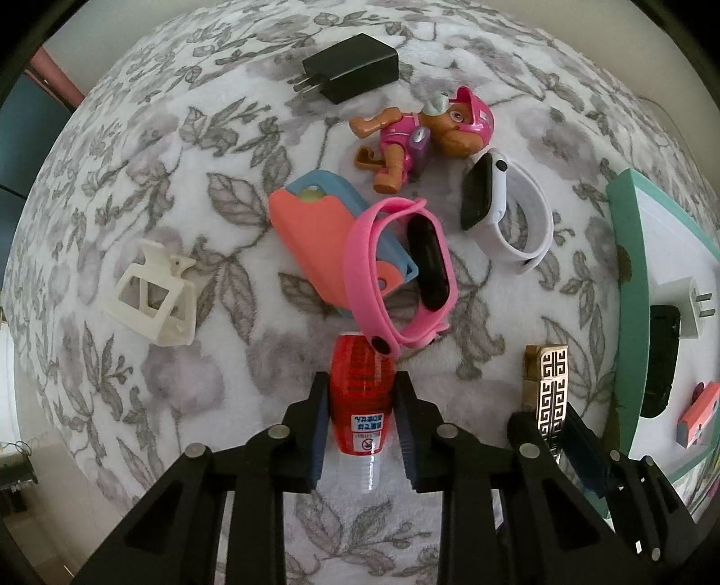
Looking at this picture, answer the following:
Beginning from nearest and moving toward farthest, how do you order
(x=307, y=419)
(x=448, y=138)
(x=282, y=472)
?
(x=282, y=472)
(x=307, y=419)
(x=448, y=138)

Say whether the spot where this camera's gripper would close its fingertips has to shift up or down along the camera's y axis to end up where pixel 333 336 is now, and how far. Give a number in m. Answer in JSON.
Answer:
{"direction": "up", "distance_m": 0.022}

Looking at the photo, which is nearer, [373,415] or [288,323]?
[373,415]

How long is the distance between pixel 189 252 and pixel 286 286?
67 millimetres

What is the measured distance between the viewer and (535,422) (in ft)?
0.340

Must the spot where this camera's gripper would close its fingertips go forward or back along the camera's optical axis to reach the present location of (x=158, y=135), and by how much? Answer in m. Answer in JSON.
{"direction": "forward", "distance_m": 0.019}

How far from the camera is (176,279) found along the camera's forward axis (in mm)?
115

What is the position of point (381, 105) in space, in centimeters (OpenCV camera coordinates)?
(1.5, -13.1, 14.2)

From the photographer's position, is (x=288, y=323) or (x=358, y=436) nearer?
(x=358, y=436)

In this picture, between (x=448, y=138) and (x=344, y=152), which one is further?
(x=344, y=152)

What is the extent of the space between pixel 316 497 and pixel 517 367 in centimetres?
12.4

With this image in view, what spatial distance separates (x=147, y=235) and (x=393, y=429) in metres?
0.192

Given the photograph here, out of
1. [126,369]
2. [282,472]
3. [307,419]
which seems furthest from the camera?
[126,369]

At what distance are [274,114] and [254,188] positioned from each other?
62 millimetres

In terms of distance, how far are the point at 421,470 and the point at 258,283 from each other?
0.111 metres

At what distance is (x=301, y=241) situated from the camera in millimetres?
112

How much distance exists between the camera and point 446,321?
126 millimetres

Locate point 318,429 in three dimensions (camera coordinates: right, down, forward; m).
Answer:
(-0.014, 0.040, 0.085)

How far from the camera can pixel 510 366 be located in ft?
0.401

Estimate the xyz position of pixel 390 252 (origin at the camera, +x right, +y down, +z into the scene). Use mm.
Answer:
(13, -23, 112)

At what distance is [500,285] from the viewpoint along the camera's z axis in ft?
0.415

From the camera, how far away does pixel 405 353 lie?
126mm

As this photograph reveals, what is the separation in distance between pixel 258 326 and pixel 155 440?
11.0 centimetres

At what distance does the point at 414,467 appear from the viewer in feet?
0.228

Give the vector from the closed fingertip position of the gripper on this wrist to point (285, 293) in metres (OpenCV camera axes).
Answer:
(-0.036, -0.043, 0.001)

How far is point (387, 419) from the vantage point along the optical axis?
0.109 m

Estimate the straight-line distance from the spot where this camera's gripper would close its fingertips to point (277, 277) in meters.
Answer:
0.064
